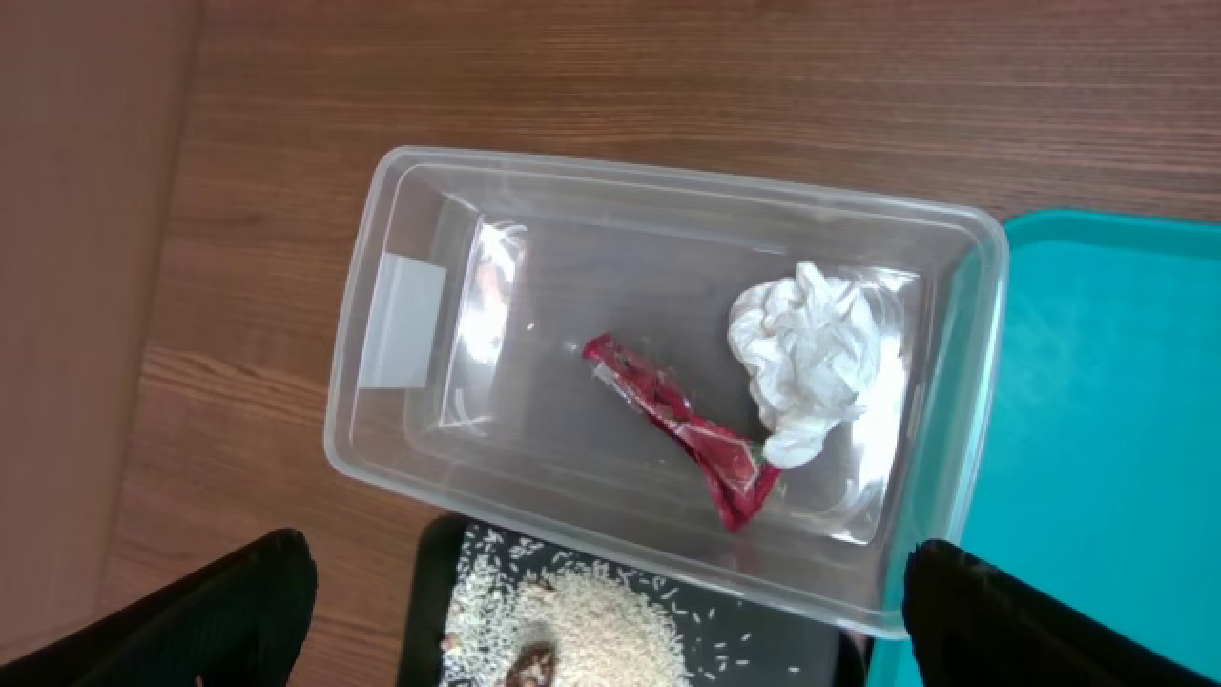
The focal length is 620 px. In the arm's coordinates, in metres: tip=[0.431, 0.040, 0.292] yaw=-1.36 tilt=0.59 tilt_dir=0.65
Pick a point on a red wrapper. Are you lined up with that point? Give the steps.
Red wrapper: pixel (739, 476)
Where the gripper would land: (740, 438)
Gap right in the image ~ -0.001 m
Gap up in the image ~ -0.021 m
Image right, in the arm's axes = (cos(yaw), sin(yaw)) = (cos(-1.36), sin(-1.36)) = (0.209, -0.978)
Image up, in the arm's axes = (-sin(yaw), cos(yaw)) = (0.978, 0.209)
Move = gap right * image right + gap up * image up = -0.001 * (0.209, -0.978) + (-0.021) * (0.978, 0.209) = (-0.021, -0.003) m
Target = tip + move = (0.431, 0.040) + (-0.021, -0.003) = (0.410, 0.037) m
Length of the move = sqrt((-0.021)**2 + (-0.003)**2) = 0.021 m
Lined up (within 0.02 m)? 0.021 >= 0.02, so no
